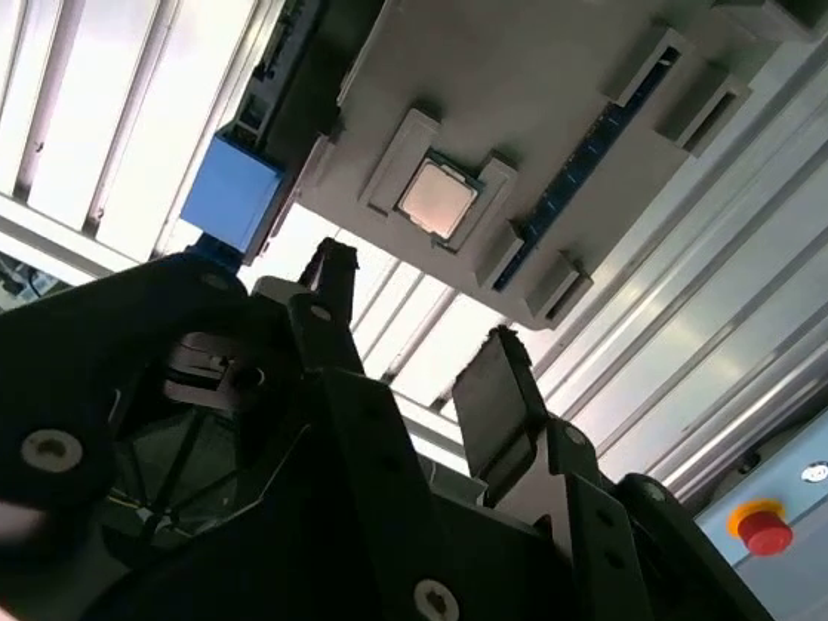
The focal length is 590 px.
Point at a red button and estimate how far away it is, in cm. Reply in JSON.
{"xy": [765, 534], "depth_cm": 37.3}
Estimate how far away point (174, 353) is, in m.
0.097
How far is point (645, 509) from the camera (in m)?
0.110
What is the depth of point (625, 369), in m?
0.378
